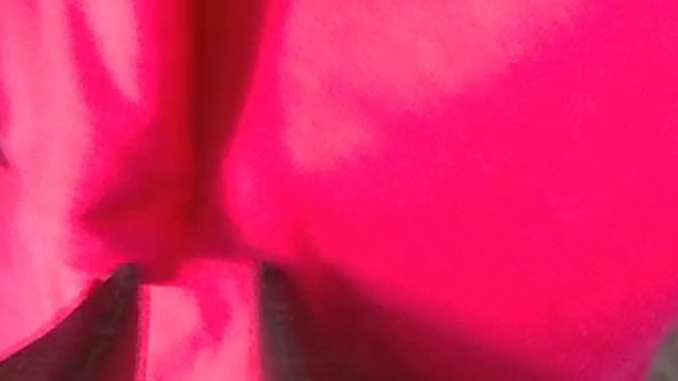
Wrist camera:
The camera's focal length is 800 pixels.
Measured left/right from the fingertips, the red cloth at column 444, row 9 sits 3 centimetres right.
